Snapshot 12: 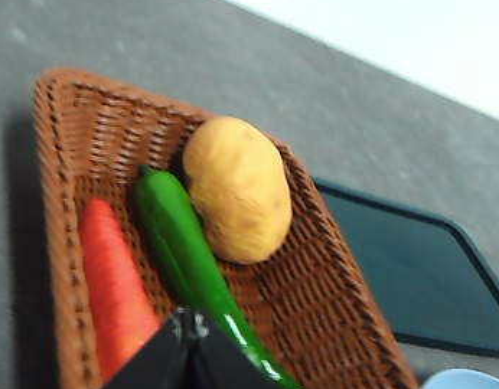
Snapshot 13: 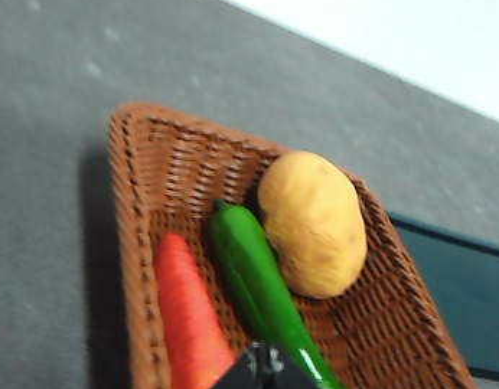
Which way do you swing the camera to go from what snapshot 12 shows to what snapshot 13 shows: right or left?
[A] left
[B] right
[A] left
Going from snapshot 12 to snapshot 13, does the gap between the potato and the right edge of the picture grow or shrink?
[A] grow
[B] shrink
[B] shrink
